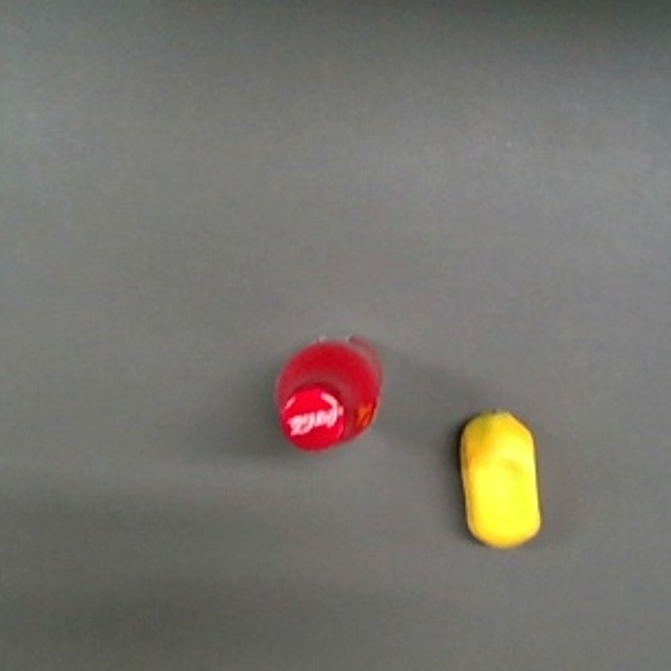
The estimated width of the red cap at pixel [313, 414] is 2.6 cm.
